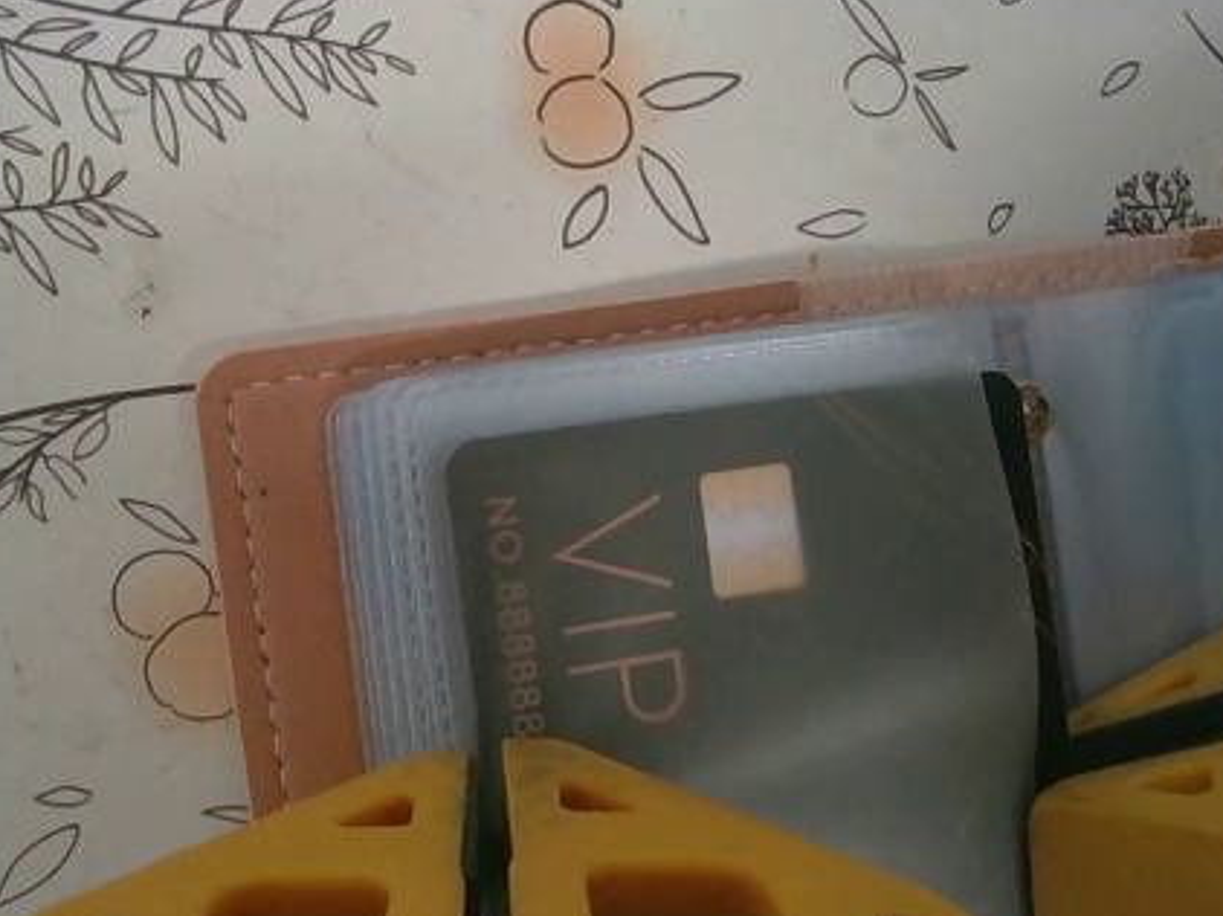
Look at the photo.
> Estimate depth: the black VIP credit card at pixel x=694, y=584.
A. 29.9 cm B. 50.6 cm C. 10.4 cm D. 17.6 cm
C.
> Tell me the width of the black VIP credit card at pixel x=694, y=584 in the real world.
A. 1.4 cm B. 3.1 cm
B.
